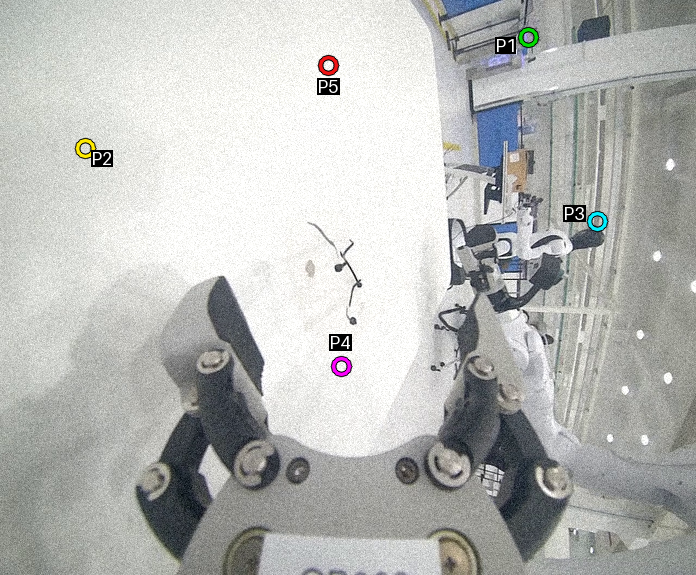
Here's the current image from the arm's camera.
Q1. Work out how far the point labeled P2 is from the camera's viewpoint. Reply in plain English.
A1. 9.2 centimetres from the camera.

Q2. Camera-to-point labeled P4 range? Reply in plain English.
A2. It's roughly 25.8 centimetres from the lens.

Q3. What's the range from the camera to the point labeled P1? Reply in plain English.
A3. Depth: 330.8 centimetres.

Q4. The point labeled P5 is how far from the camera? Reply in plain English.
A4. The camera is 22.4 centimetres from the point labeled P5.

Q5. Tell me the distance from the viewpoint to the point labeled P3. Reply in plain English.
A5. It's 465.3 centimetres away.

